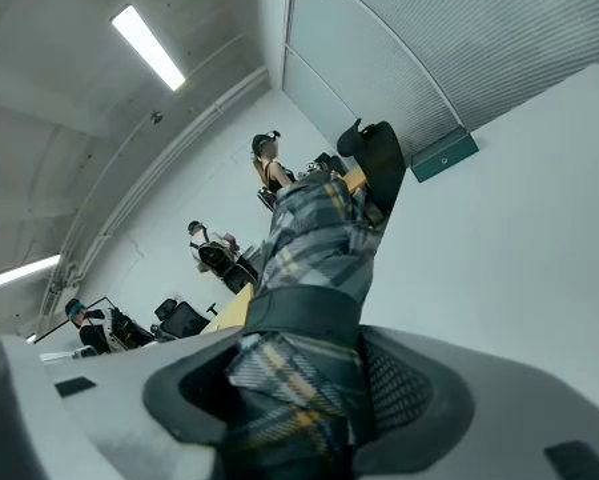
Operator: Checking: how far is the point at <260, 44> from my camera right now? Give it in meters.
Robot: The camera depth at the point at <260, 44> is 1.94 m.
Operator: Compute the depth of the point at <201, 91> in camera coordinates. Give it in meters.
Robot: Relative to the camera, the point at <201, 91> sits at a depth of 2.51 m.
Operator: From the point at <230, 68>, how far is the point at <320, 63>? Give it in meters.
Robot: The distance separating the point at <230, 68> and the point at <320, 63> is roughly 1.91 m.
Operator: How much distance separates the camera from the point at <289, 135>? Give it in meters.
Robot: Along the camera's viewing axis, the point at <289, 135> is 2.91 m out.
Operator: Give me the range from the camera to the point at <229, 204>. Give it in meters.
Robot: The point at <229, 204> is at a depth of 3.05 m.
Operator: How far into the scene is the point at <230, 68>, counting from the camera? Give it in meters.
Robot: The camera sees the point at <230, 68> at a depth of 2.52 m.
